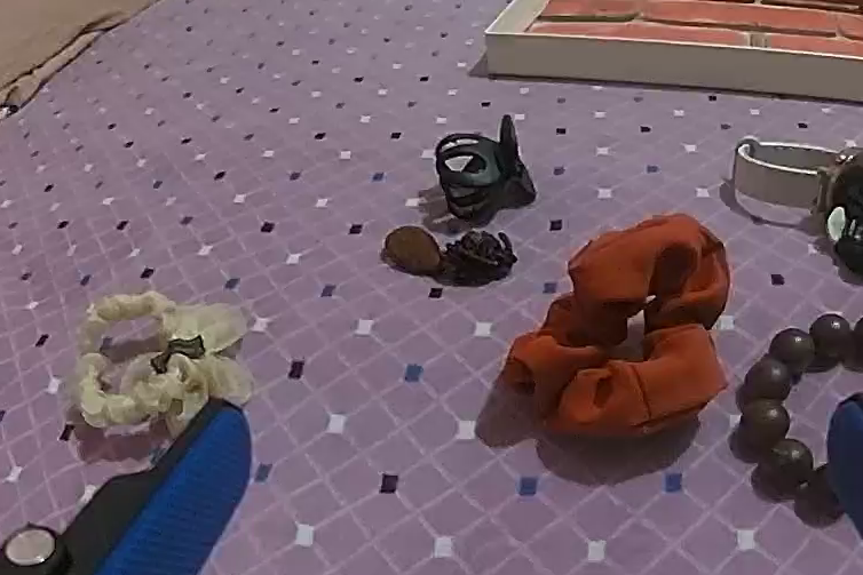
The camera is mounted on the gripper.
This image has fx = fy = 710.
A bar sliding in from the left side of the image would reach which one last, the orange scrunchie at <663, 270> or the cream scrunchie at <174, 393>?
the orange scrunchie
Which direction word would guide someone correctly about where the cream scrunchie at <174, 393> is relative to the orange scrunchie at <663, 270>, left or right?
left
